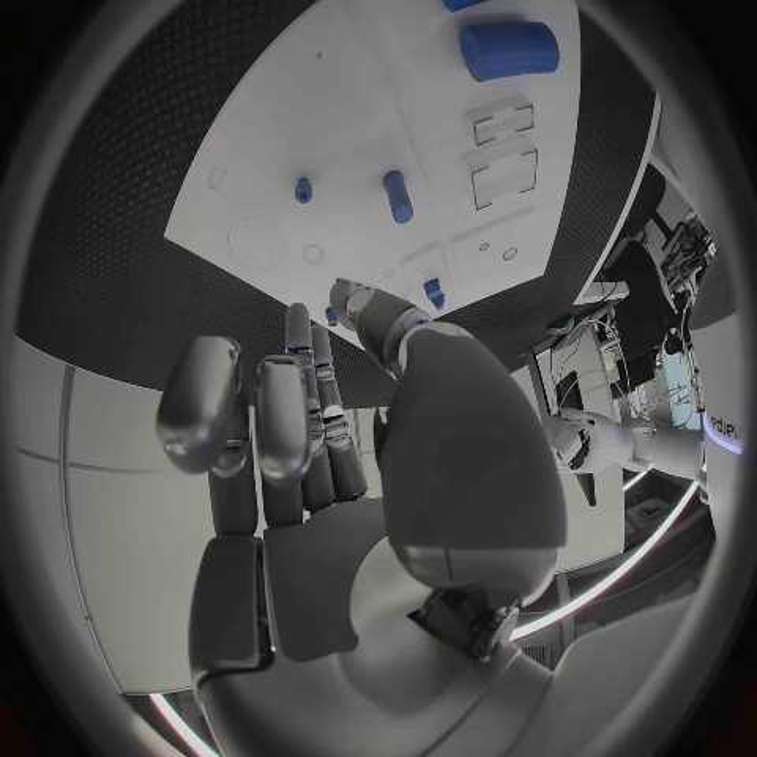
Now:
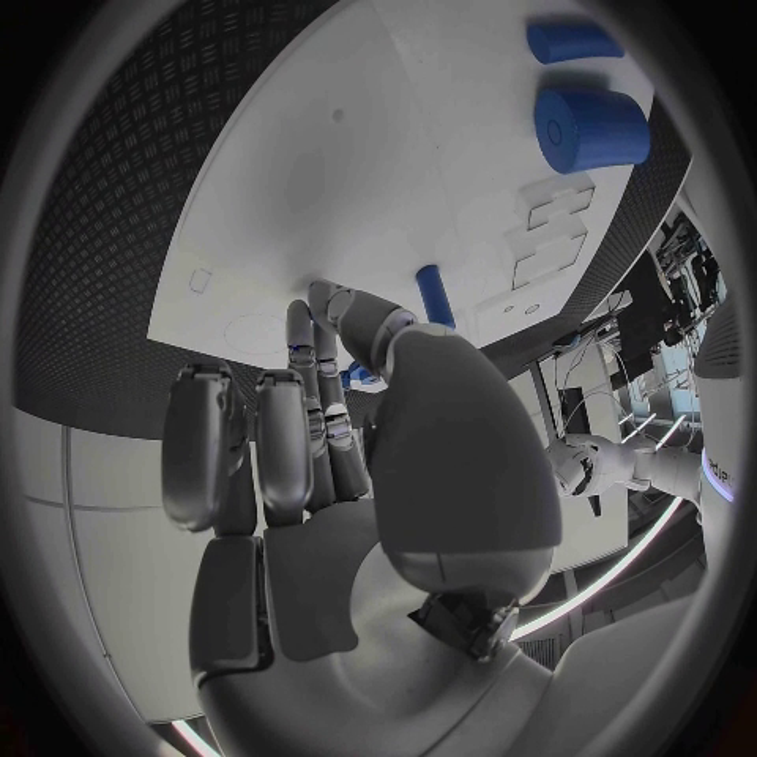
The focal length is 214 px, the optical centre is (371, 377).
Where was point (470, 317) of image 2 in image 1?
[448, 253]
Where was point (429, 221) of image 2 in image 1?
[390, 136]
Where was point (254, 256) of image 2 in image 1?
[260, 159]
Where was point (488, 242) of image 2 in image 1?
[445, 159]
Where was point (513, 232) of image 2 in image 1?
[467, 151]
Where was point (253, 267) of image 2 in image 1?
[258, 169]
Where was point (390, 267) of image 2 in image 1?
[363, 177]
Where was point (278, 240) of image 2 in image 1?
[278, 147]
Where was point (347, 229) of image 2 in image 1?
[328, 140]
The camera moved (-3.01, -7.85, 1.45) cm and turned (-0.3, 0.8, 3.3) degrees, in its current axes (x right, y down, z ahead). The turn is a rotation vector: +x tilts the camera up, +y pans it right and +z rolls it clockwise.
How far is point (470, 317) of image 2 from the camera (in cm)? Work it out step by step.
In image 1: (448, 253)
Lens distortion: too large to triangulate
Depth ≈ 22.7 cm
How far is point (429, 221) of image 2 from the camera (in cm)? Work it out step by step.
In image 1: (390, 136)
Lens distortion: too large to triangulate
Depth ≈ 11.2 cm
